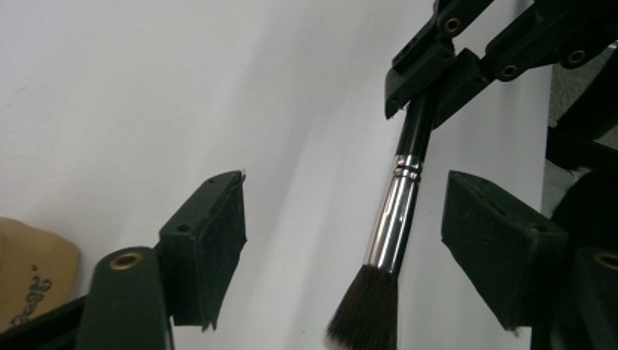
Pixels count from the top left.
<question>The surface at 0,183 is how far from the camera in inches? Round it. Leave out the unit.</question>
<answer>9</answer>
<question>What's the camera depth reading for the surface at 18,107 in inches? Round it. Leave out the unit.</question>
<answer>10</answer>
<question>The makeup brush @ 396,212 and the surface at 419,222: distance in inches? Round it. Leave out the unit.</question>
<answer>4</answer>
